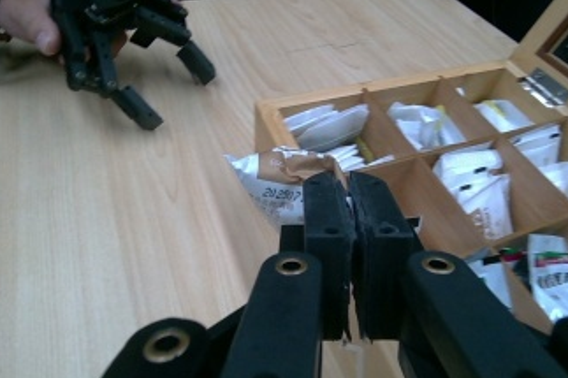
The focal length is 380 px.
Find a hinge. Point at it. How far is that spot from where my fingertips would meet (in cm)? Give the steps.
Where the fingertips would meet: at (340, 198), depth: about 11.2 cm
Hinge: at (542, 87), depth: about 30.9 cm
Forward = object depth - fingertip depth = 30.9 - 11.2 = 19.7 cm
Right of the fingertips: about 18.0 cm
Down from the fingertips: about -7.9 cm
Straight-line distance = sqrt(forward^2 + right^2 + down^2) = sqrt(19.7^2 + 18.0^2 + (-7.9)^2) = 27.8 cm
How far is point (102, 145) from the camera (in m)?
0.321
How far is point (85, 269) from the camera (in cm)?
24.8
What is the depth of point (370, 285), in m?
0.077
